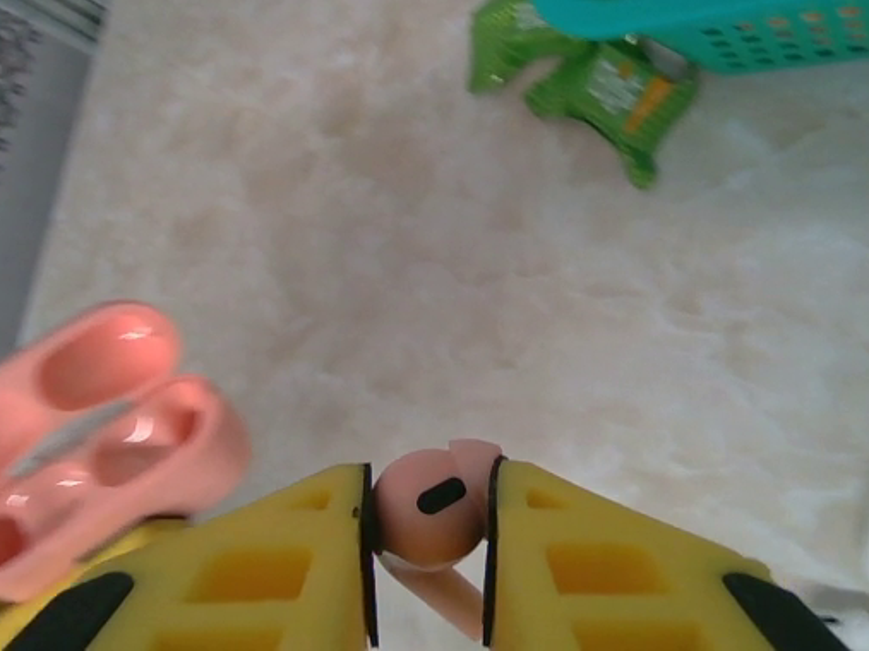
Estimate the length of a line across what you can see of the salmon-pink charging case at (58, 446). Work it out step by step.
Actual size ≈ 4.2 cm
Opposite edges: (7, 360), (112, 537)
Size in the image = sqrt((112 - 7)^2 + (537 - 360)^2) = 206 px
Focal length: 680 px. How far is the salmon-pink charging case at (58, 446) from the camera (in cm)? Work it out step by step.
Distance = focal length * actual size / size in the image = 680 * 4.2 / 206 = 13.9 cm
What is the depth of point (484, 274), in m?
0.34
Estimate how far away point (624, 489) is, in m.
0.27
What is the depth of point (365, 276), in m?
0.38
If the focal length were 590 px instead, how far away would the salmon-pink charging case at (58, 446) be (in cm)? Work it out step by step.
Distance = focal length * actual size / size in the image = 590 * 4.2 / 206 = 12.0 cm
